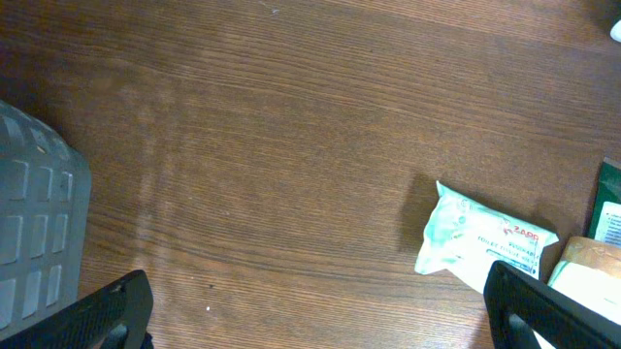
1. how far is the hand from the packet at x=475, y=237 at the finger tips
Tell me briefly.
Around 22.1 centimeters to the packet at x=475, y=237.
